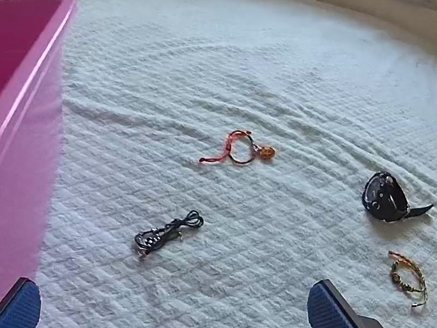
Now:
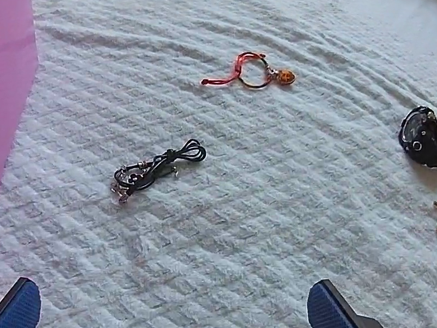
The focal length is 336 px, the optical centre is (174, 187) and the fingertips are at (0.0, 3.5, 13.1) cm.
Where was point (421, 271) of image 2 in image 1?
[373, 307]
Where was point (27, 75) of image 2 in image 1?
[56, 147]
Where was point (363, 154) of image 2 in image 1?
[328, 216]
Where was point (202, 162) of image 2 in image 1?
[200, 228]
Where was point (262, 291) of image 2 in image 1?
[246, 324]
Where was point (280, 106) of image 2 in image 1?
[262, 179]
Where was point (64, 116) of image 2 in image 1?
[89, 187]
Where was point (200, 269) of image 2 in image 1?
[200, 308]
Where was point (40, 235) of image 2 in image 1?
[79, 284]
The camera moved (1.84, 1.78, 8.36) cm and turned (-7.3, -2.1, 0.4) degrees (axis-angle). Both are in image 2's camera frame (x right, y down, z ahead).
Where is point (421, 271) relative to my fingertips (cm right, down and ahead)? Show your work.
In image 1: (373, 307)
Lens distortion: too large to triangulate
Depth by eye ~ 22.1 cm
Right of the camera ~ 20.9 cm
Down from the camera ~ 7.1 cm
Offset = (right, down, depth) - fingertips = (20.9, 7.1, 22.1) - (0.0, 3.5, 13.1) = (20.9, 3.6, 9.0) cm
Would closing now pinch that exact spot? no
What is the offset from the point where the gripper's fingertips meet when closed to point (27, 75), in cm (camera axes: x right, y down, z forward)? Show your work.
In image 1: (56, 147)
Lens distortion: too large to triangulate
Depth by eye ~ 29.0 cm
Right of the camera ~ -14.3 cm
Down from the camera ~ -10.9 cm
Offset = (right, down, depth) - fingertips = (-14.3, -10.9, 29.0) - (0.0, 3.5, 13.1) = (-14.3, -14.4, 15.9) cm
Would closing now pinch that exact spot? no
